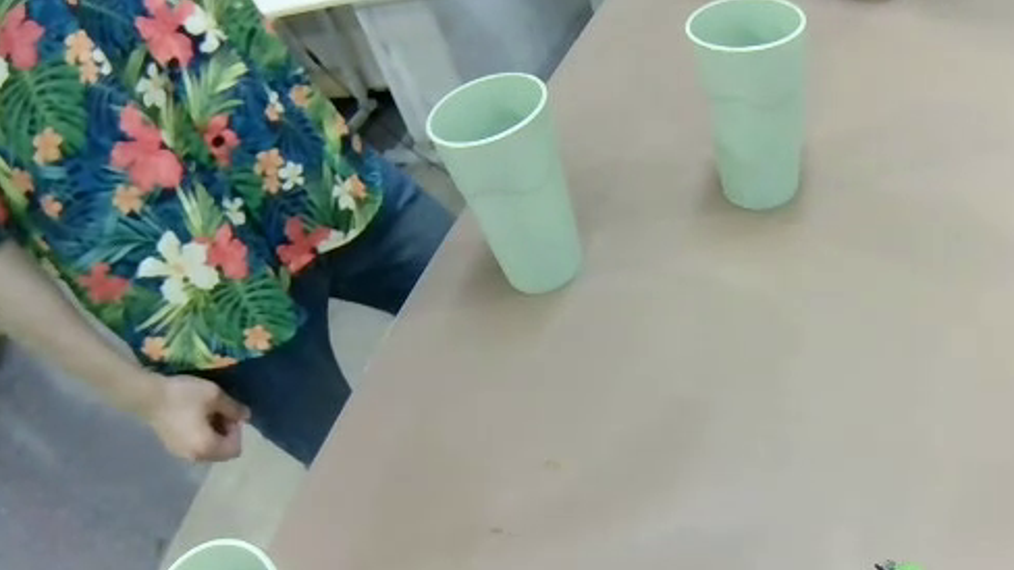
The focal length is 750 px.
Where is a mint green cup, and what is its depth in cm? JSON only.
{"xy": [497, 154], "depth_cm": 48.4}
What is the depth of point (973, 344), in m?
0.496
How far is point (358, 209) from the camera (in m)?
0.792
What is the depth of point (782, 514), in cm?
45.2
